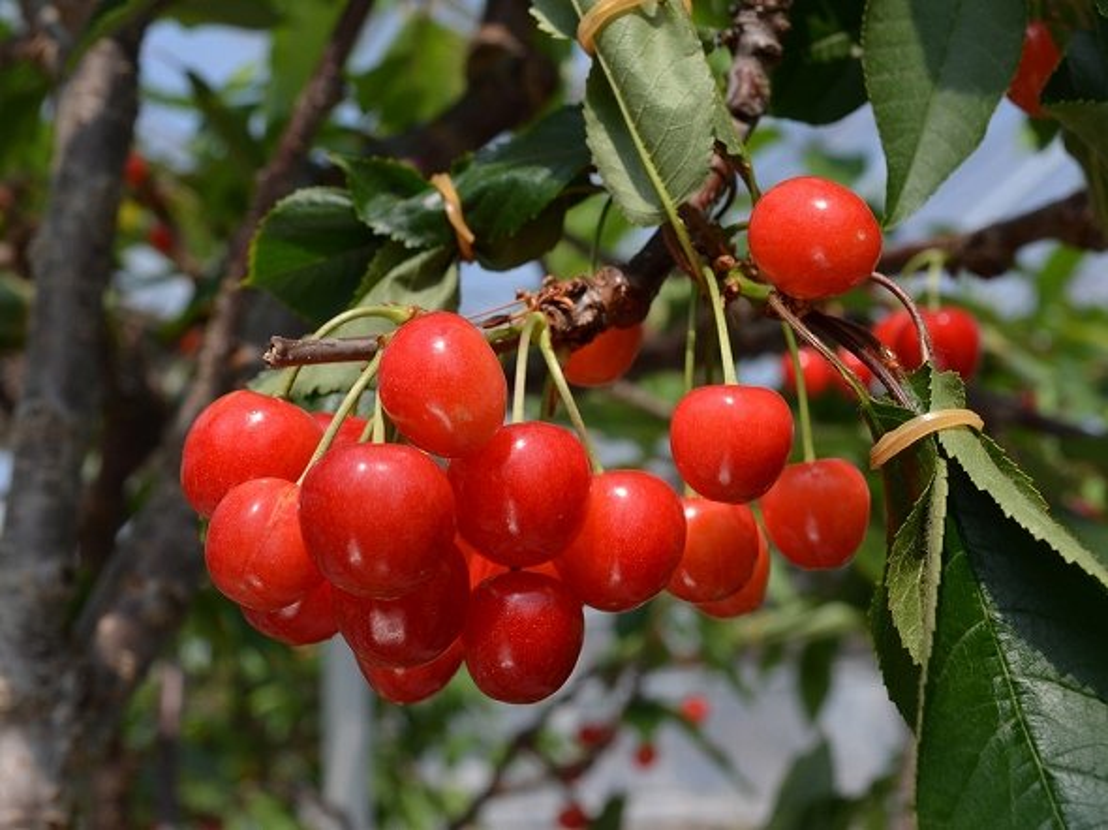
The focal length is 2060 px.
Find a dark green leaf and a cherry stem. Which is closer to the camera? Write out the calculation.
Dark green leaf: at (312, 252), depth: about 38.4 cm
Cherry stem: at (566, 391), depth: about 30.9 cm
Depths: 30.9 < 38.4
Answer: cherry stem
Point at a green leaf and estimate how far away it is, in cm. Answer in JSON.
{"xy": [917, 569], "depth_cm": 28.6}
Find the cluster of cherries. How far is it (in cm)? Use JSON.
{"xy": [519, 492], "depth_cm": 29.0}
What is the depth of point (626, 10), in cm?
32.3
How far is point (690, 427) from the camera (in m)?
0.308
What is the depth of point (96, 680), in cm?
46.9
